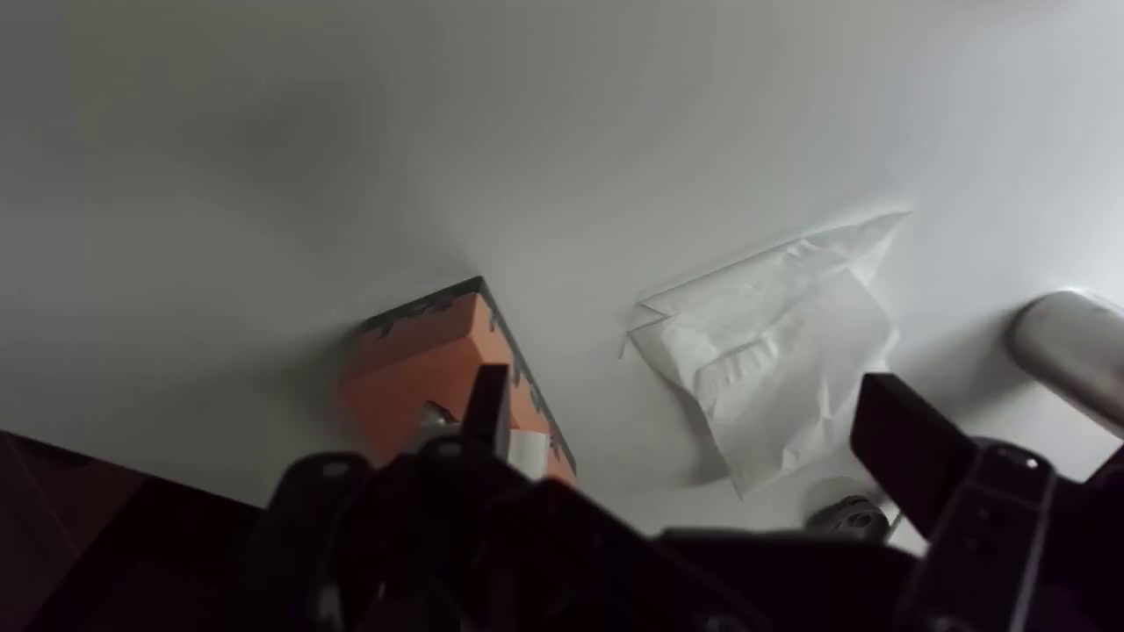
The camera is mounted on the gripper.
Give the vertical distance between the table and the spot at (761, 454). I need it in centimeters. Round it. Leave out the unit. 5
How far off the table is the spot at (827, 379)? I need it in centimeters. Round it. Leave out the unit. 4
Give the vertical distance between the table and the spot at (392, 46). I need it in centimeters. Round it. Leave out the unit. 0
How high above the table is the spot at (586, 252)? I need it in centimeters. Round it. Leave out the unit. 0
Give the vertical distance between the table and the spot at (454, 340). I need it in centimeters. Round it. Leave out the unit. 12
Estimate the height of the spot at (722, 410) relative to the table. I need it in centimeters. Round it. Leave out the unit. 3
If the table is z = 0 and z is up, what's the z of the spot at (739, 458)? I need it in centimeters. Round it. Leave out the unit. 5
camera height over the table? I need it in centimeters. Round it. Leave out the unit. 55
